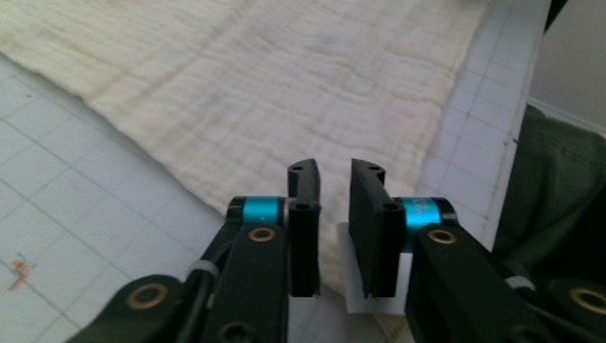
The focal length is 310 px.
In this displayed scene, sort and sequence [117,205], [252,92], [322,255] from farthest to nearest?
[252,92], [117,205], [322,255]

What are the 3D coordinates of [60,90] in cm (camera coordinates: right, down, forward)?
(-12.4, -4.1, 15.7)

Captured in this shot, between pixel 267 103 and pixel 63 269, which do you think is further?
pixel 267 103

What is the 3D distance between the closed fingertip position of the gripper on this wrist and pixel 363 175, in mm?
23

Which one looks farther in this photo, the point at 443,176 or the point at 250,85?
the point at 250,85

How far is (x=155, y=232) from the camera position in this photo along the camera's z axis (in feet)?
0.394

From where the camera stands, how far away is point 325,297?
11.1 cm

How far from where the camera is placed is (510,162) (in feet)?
0.512

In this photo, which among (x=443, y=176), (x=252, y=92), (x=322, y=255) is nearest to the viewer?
(x=322, y=255)

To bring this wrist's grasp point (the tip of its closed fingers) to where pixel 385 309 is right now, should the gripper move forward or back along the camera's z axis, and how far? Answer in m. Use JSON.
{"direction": "back", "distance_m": 0.025}

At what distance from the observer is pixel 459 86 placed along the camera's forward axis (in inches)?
7.43

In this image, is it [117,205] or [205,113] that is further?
[205,113]

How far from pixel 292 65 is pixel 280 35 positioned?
3.2 cm

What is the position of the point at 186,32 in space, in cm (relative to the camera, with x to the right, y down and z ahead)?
(-7.3, -8.8, 19.7)

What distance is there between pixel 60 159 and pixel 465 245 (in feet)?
0.521

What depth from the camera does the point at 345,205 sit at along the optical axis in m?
0.130

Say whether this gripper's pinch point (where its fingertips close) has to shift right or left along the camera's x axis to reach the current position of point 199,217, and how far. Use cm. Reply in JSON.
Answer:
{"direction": "left", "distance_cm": 5.2}

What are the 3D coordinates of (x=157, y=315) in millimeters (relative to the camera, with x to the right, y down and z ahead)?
(-24, 24, 51)

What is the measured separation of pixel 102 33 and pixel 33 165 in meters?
0.096

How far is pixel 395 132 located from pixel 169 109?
11.7 centimetres

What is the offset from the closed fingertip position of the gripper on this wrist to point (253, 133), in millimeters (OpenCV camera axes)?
(-34, -25, 41)

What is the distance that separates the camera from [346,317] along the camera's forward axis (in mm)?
108

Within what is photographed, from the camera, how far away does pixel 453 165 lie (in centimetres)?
15.2

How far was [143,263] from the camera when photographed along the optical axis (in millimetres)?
113

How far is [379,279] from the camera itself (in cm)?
7.7

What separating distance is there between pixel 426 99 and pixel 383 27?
76 mm

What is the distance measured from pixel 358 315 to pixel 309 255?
49 millimetres
